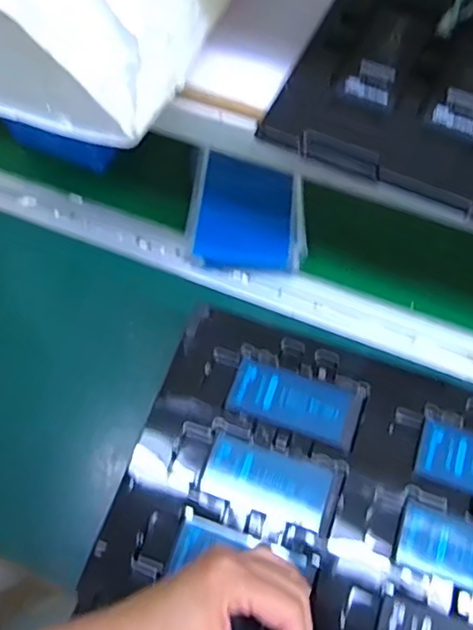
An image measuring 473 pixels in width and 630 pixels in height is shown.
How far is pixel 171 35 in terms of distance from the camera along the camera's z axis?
34.1 centimetres

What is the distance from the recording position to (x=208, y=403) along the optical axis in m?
0.451

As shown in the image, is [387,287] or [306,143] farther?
[387,287]

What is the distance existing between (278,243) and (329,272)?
0.242 ft

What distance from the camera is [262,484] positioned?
1.405 feet

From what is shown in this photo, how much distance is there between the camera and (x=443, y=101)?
366 mm

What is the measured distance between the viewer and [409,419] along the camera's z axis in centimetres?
43.4

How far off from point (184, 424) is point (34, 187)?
360mm

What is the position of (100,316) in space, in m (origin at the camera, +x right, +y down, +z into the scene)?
(-0.188, 0.000, 0.806)

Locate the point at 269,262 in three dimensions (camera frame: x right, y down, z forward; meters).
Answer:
(0.034, -0.054, 0.574)

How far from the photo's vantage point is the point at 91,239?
628mm

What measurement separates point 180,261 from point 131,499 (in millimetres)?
259

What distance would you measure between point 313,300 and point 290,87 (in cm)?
24.6

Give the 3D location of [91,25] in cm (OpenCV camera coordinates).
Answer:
(-7.8, -15.5, 30.2)

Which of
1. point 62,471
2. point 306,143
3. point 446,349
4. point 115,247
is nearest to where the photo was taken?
point 306,143

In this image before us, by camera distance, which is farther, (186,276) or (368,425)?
(186,276)

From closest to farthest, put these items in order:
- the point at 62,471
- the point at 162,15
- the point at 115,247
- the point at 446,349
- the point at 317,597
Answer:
1. the point at 162,15
2. the point at 317,597
3. the point at 446,349
4. the point at 115,247
5. the point at 62,471

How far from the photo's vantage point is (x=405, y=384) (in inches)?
17.38

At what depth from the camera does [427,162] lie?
1.138 feet

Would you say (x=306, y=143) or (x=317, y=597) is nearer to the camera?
(x=306, y=143)

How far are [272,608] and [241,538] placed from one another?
0.348ft

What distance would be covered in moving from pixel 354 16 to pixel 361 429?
307mm

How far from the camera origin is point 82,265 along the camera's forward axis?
79.1cm
